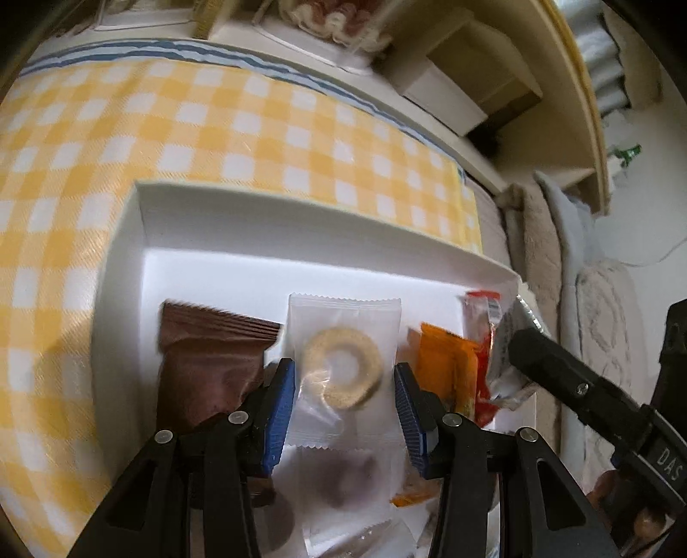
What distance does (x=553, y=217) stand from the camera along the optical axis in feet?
1.249

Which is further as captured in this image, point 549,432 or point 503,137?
point 503,137

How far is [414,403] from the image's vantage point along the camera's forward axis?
84 mm

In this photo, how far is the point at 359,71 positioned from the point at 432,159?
13.8cm

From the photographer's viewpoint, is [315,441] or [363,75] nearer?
[315,441]

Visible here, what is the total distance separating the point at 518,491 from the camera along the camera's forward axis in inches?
1.77

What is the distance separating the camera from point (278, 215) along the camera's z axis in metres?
0.117

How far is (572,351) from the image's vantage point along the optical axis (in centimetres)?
31.8

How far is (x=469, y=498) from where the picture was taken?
0.043m

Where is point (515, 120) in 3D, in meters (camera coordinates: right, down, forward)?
(0.445, -0.458, 0.489)

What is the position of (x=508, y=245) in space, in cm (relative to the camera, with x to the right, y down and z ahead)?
(31.1, -9.9, 44.1)

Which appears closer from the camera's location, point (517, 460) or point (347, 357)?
point (517, 460)

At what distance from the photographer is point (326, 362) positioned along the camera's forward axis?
0.391 feet

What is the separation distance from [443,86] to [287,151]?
0.280 m

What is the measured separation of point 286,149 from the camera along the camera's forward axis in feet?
0.572

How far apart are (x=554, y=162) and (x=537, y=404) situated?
0.521 m

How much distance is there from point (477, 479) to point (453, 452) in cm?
1.3

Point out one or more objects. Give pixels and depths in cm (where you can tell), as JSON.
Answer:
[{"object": "yellow checked cloth", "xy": [214, 128]}, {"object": "clear ring-biscuit pack", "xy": [343, 343]}, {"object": "white tray", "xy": [128, 240]}, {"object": "brown pack", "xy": [206, 365]}, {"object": "orange pack", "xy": [446, 365], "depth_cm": 16.9}]
